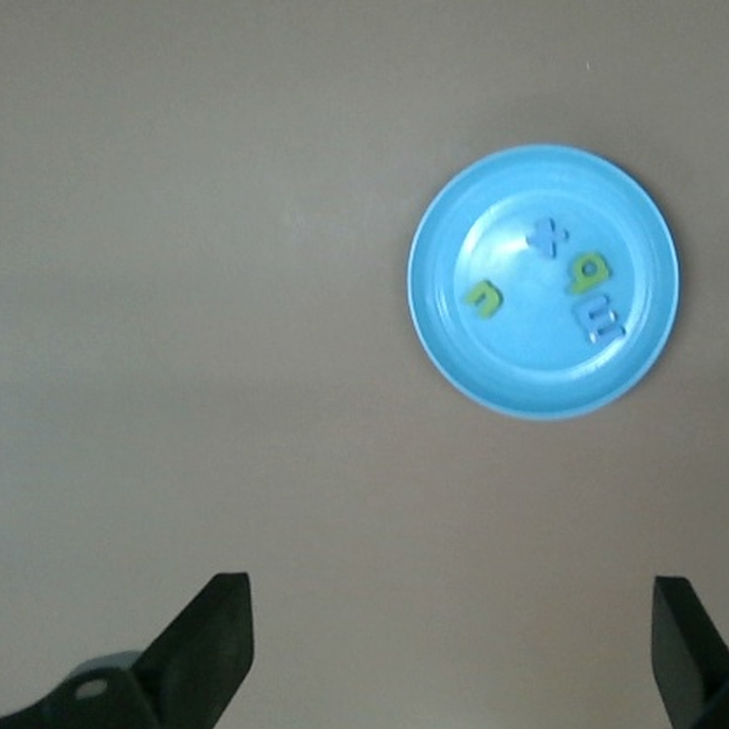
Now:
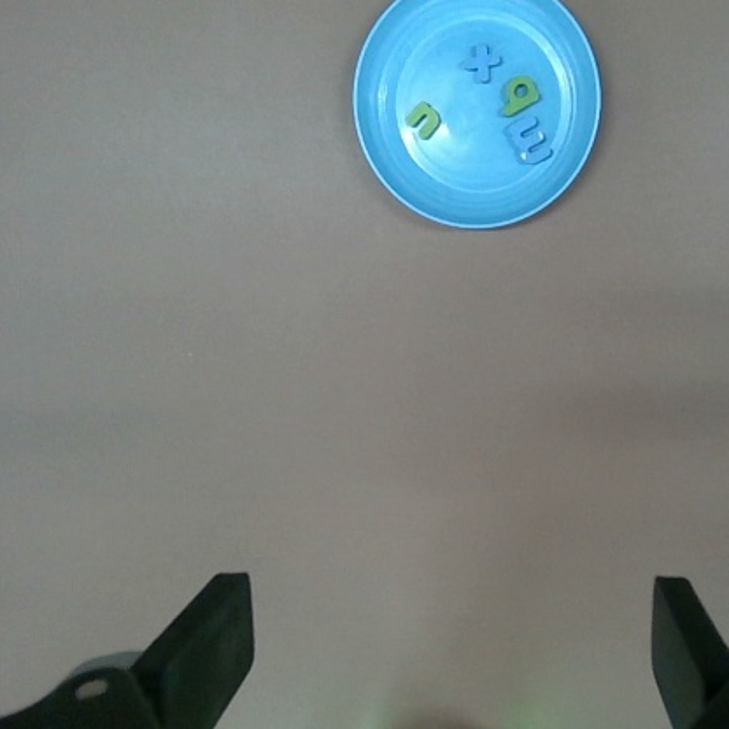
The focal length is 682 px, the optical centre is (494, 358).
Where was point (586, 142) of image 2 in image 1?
[663, 326]
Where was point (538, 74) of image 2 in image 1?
[610, 250]
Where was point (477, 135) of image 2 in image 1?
[542, 314]
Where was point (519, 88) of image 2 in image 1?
[588, 265]
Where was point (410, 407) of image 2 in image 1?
[469, 591]
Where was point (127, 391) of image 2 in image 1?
[188, 553]
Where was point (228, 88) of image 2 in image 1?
[286, 262]
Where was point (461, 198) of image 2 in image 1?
[523, 381]
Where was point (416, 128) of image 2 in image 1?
[475, 307]
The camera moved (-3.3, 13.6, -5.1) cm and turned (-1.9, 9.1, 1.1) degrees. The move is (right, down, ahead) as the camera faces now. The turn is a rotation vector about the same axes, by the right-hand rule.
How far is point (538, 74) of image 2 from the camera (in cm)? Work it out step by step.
Match in image 1: (610, 250)
Lens distortion: small
Without the rotation = (610, 250) rotated by (1.9, -9.1, -1.1) degrees = (499, 227)
Disparity in y = 227 - 74 = 153 px
Pixels from centre = 227 - 358 = -131 px
Depth = (focal length · move down - pixels from centre · move ahead) / disparity = (682 · 13.6 - (-131) · (-5.1)) / 153 = (9275.2 - 668.1) / 153 = 8607.1 / 153 = 56.3 cm
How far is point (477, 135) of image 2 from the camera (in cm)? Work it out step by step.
Match in image 1: (542, 314)
Lens distortion: small
Without the rotation = (542, 314) rotated by (1.9, -9.1, -1.1) degrees = (432, 291)
Disparity in y = 291 - 135 = 156 px
Pixels from centre = 291 - 358 = -67 px
Depth = (focal length · move down - pixels from centre · move ahead) / disparity = (682 · 13.6 - (-67) · (-5.1)) / 156 = (9275.2 - 341.7) / 156 = 8933.5 / 156 = 57.3 cm
